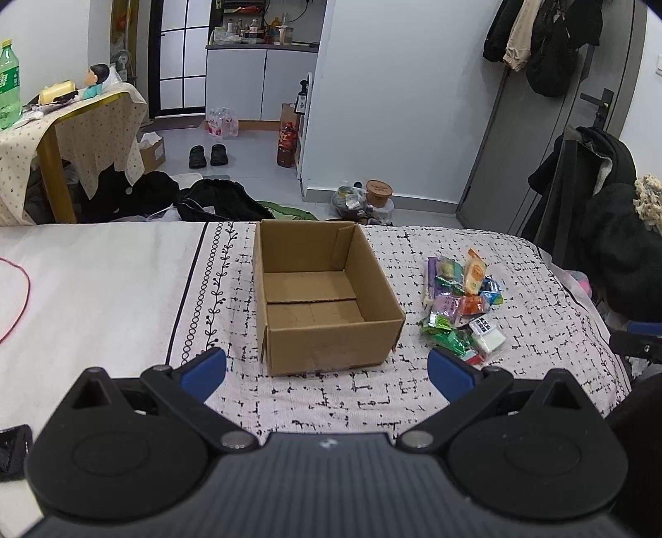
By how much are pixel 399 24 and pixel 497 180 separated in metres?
0.92

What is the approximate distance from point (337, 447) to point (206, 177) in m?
1.88

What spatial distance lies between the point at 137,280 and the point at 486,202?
5.297 feet

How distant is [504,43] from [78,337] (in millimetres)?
1700

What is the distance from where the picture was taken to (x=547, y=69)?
2.573 feet

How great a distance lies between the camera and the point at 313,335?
0.31 metres

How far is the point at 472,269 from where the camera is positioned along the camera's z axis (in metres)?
0.52

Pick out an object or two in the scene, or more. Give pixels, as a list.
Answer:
- red cable [28,292]
- covered side table [70,124]

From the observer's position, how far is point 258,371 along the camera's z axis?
1.223 feet

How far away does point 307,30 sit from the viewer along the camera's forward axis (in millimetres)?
2119

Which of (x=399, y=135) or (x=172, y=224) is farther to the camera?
(x=399, y=135)

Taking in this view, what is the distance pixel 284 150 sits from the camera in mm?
1777

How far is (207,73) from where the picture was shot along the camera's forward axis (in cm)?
196.8

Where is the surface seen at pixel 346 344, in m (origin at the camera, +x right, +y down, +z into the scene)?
(0.021, 0.074, 0.333)

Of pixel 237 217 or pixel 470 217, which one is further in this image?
pixel 470 217

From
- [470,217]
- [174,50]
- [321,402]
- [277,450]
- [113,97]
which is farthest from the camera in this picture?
[174,50]

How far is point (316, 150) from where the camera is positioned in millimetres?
1471

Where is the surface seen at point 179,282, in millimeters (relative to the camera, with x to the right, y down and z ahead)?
(-242, 9, 462)
